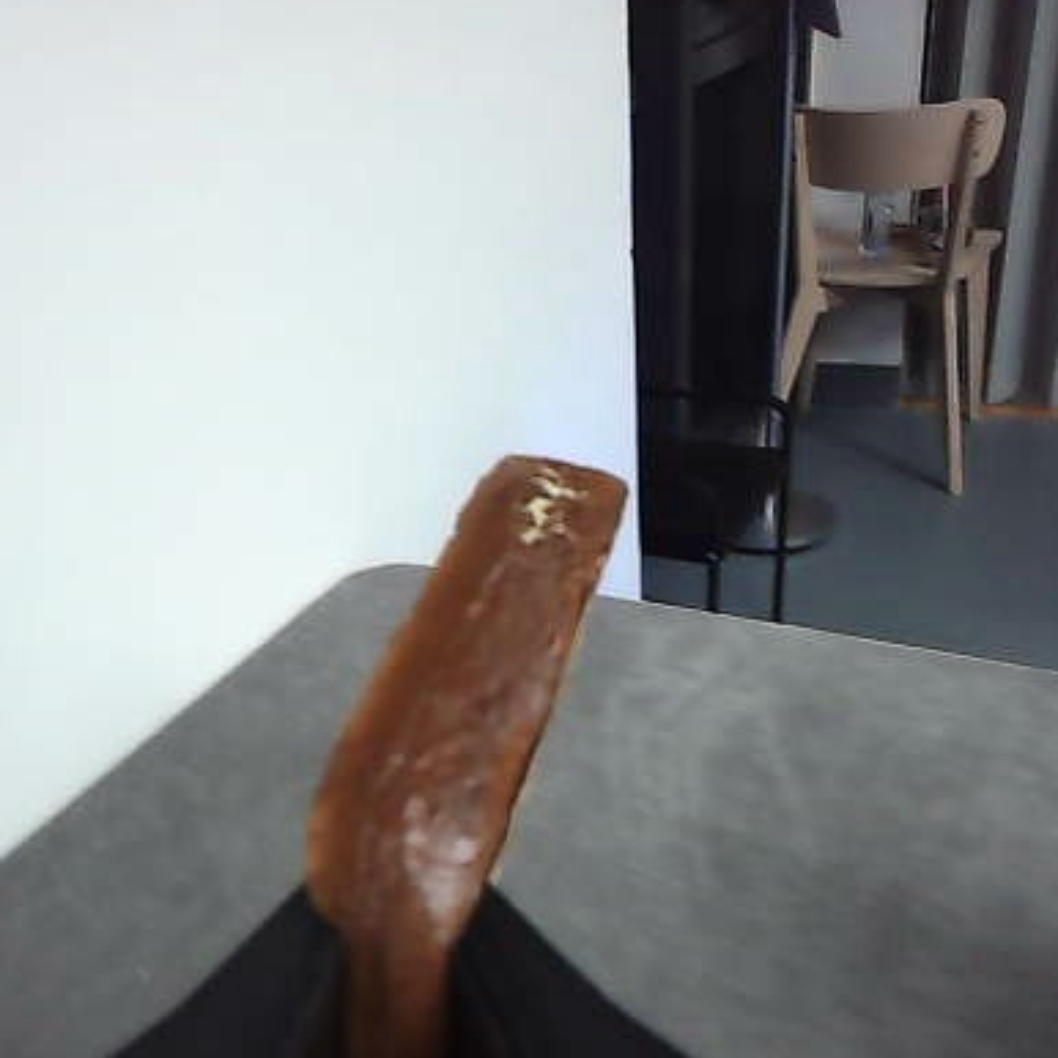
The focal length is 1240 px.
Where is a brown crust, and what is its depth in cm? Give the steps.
Position in the image: (412, 809)
Edges: (309, 842), (481, 889)
Span in the image = sqrt((481 - 309)^2 + (889 - 842)^2) = 178 px
True span: about 1.6 cm
Depth = focal length * true span / span in the image = 1240 * 1.6 / 178 = 11.1 cm
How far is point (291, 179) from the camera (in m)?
0.893
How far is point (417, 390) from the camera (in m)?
1.102
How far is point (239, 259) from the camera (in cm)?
86.3
